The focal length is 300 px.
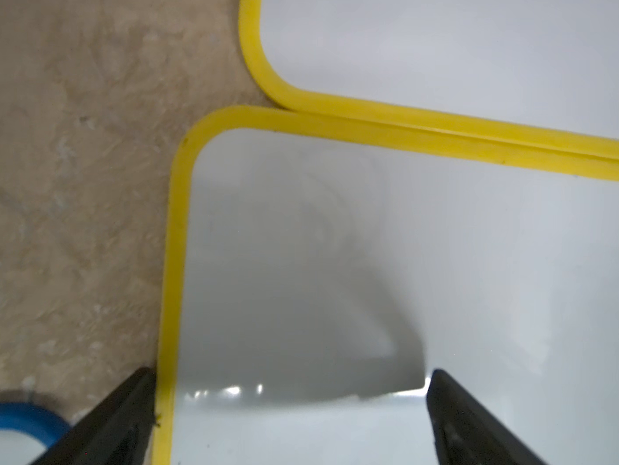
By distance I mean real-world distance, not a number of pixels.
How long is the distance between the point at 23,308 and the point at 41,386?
0.024 meters

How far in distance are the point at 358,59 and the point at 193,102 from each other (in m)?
0.046

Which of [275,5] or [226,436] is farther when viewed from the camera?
[226,436]

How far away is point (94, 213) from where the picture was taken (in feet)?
0.270

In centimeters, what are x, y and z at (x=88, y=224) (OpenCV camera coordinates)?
(-6.3, -0.2, 8.3)

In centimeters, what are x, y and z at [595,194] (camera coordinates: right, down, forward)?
(8.3, -1.1, 9.0)

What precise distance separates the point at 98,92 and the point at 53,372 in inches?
3.15

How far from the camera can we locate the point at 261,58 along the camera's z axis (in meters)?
0.076

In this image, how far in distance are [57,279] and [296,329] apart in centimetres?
7.2

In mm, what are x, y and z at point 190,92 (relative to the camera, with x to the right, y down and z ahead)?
(-33, -36, 78)

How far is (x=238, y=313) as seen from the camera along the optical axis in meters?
0.092

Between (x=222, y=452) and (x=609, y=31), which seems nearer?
(x=609, y=31)

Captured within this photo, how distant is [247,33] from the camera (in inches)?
2.96

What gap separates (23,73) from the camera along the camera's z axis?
0.242 ft

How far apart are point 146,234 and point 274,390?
0.199 feet

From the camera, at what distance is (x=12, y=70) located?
7.3cm

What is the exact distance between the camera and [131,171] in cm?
8.1

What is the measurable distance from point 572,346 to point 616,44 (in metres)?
0.084

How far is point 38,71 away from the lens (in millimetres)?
74

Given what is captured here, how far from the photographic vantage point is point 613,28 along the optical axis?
0.257ft
